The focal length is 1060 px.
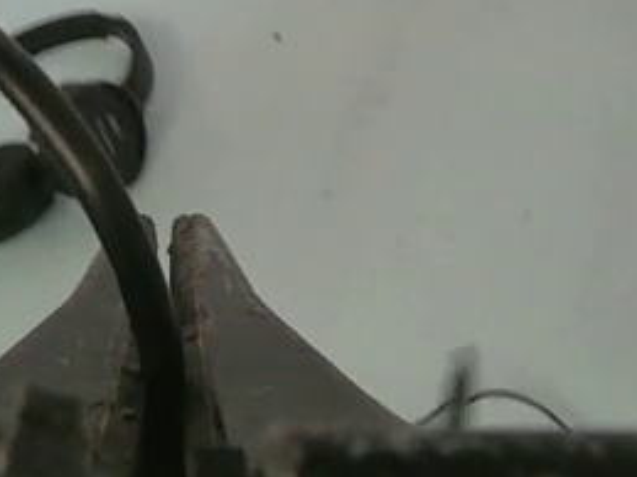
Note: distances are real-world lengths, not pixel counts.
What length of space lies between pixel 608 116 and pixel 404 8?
149 millimetres

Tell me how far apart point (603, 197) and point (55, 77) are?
0.36 metres

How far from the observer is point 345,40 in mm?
656

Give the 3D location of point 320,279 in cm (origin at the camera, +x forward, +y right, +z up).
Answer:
(55.8, -0.1, -2.0)

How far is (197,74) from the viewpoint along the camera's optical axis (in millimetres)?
665

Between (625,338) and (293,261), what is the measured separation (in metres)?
0.17

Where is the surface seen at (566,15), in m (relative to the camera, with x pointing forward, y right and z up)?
(0.631, 0.143, 0.131)

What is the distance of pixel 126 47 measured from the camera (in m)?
0.69

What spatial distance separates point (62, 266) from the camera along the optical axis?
0.59 metres

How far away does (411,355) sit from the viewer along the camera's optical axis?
52.2cm

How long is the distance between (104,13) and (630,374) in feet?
1.29

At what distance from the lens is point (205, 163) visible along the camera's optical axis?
2.034 ft

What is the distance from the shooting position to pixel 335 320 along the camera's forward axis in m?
0.54

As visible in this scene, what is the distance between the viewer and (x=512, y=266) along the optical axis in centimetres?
54.1

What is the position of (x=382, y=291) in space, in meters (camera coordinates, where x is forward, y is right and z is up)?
(0.546, 0.030, -0.025)

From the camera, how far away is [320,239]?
57.2 centimetres
